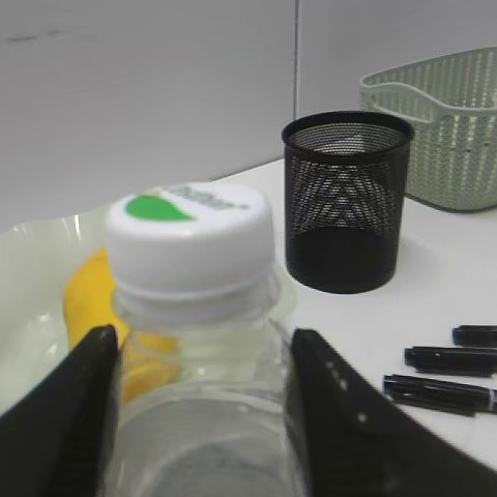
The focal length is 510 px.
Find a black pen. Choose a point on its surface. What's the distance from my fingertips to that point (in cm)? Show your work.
Where the fingertips would meet: at (200, 364), depth ≈ 12.0 cm
Black pen: at (422, 392), depth ≈ 25.4 cm
Forward = object depth - fingertip depth = 25.4 - 12.0 = 13.4 cm
Right of the fingertips ≈ 11.2 cm
Down from the fingertips ≈ 4.9 cm
Total distance = √(forward² + right² + down²) = √(13.4² + 11.2² + 4.9²) = 18.1 cm
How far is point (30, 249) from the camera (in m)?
0.34
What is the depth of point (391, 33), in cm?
57.3
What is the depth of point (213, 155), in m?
0.53
